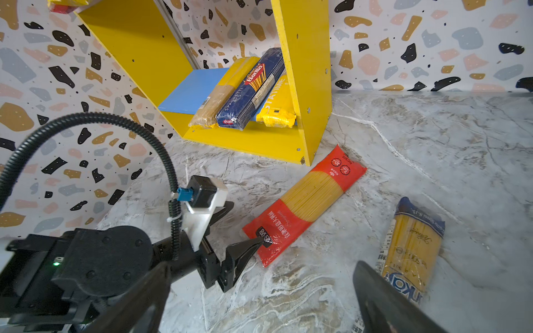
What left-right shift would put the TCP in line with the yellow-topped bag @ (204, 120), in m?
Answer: Just about 0.13 meters to the left.
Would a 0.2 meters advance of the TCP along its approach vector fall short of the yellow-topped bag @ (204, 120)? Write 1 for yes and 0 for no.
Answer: 1
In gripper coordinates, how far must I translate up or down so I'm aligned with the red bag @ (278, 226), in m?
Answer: It's 0.19 meters down in the gripper's frame.
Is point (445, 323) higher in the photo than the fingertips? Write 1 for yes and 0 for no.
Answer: 0.
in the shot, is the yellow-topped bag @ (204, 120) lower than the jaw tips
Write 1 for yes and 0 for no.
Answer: 0.
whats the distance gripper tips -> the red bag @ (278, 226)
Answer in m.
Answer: It measures 0.29 meters.
